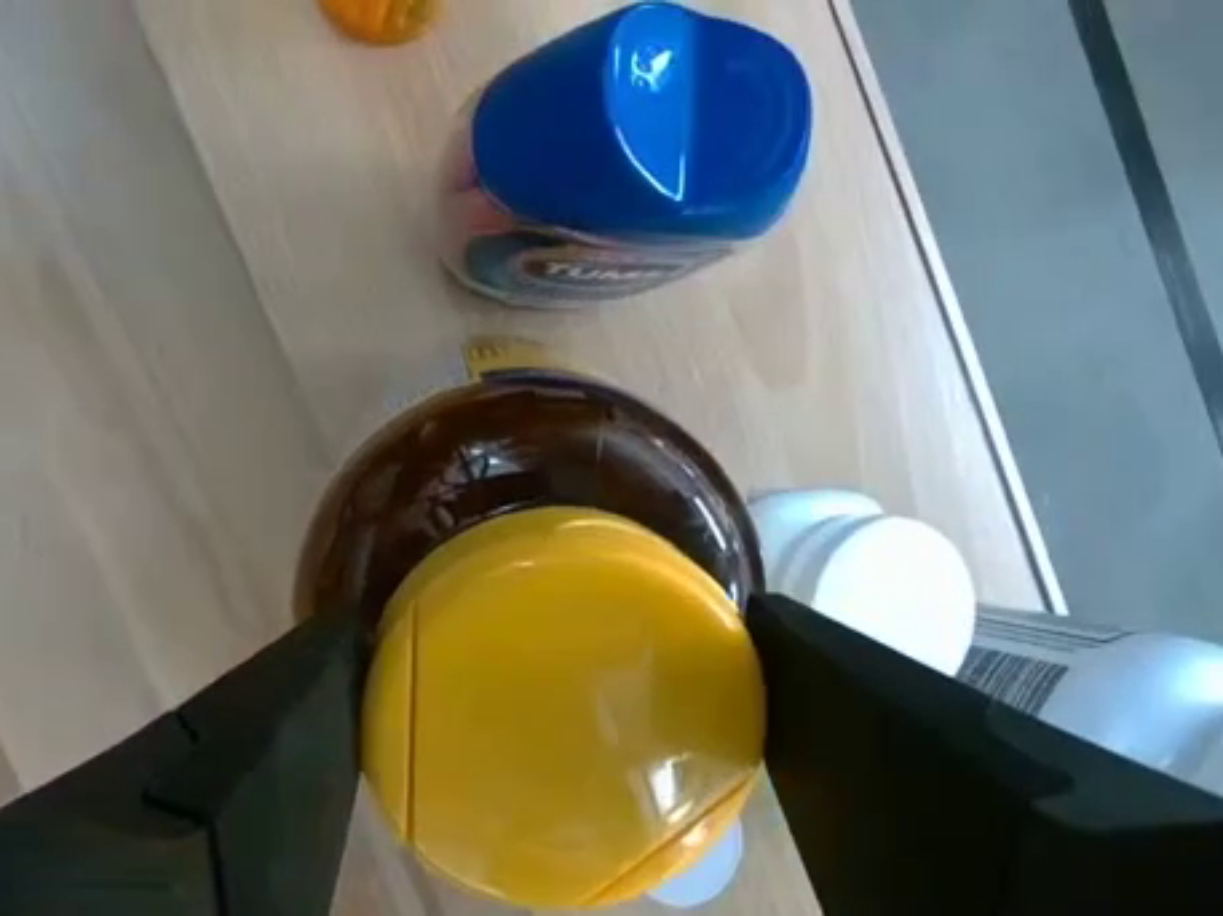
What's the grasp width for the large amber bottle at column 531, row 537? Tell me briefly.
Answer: Roughly 2.6 inches.
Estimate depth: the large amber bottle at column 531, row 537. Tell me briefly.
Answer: Around 3.7 inches.
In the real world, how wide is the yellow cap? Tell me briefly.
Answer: Somewhere near 1.7 inches.
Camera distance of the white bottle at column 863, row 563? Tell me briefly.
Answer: 6.7 inches or so.
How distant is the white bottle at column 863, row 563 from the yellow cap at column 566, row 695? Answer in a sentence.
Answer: That's roughly 3.9 inches.
